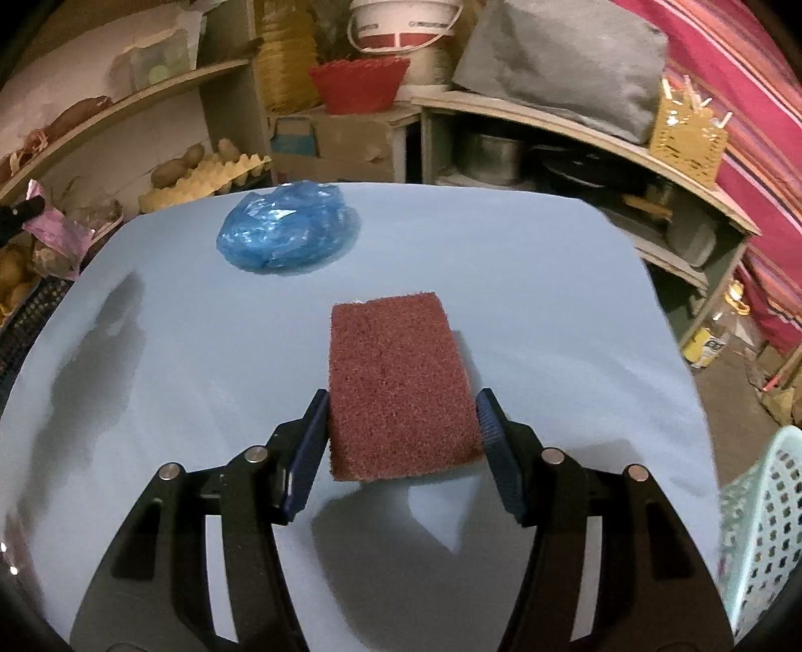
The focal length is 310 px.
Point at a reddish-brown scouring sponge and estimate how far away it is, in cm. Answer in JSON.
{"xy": [399, 371], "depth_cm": 11.2}
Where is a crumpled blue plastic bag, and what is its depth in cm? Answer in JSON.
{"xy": [288, 233], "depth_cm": 21.4}
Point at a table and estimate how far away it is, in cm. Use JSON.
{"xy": [527, 261], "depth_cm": 23.0}
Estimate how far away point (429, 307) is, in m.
0.14
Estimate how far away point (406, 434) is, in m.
0.10
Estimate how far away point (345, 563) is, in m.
0.10
